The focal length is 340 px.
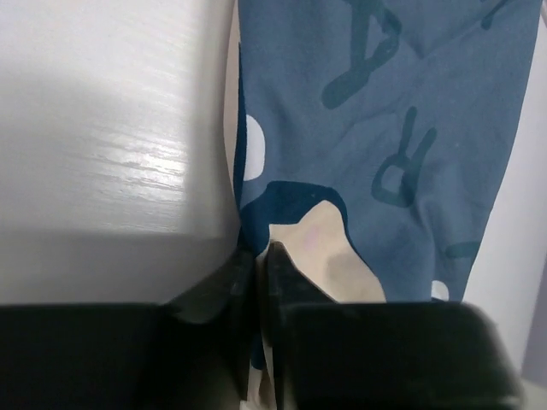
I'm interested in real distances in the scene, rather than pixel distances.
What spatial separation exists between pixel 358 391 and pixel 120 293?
11.1cm

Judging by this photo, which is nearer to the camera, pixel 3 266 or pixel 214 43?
pixel 3 266

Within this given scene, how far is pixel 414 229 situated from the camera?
213mm

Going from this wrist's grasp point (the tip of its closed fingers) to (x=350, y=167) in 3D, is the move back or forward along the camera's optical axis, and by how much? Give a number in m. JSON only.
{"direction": "forward", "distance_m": 0.026}

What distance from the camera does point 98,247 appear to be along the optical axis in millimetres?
112

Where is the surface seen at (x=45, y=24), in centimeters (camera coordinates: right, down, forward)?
(-6.5, -5.3, 9.4)

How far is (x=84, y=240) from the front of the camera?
109mm

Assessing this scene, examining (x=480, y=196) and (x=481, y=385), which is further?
(x=480, y=196)

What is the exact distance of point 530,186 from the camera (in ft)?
1.52

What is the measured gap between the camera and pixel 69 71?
0.10 meters

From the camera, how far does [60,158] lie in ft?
0.33

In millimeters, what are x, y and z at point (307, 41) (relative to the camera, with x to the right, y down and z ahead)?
(14, -73, 144)

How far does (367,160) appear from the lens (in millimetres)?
182

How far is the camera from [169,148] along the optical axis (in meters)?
0.12

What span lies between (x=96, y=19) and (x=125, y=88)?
0.069 feet

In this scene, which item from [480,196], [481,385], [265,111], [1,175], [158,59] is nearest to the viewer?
[481,385]

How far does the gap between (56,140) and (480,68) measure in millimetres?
258

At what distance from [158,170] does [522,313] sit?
2.120 ft

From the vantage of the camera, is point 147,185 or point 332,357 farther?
point 147,185

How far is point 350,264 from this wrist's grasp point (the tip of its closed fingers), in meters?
0.06

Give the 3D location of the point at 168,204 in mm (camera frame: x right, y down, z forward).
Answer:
(-40, -2, 126)

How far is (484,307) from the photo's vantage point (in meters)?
0.40

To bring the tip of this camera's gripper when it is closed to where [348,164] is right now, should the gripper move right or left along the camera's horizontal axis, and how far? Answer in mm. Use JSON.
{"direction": "right", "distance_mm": 43}

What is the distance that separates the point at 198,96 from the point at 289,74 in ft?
0.13

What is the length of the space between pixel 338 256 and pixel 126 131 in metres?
0.12

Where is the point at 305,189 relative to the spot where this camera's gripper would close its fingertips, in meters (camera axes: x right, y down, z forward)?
(0.020, -0.026, 0.009)

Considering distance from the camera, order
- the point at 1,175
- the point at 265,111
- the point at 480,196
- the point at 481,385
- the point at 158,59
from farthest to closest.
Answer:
the point at 480,196 > the point at 265,111 > the point at 158,59 > the point at 1,175 > the point at 481,385
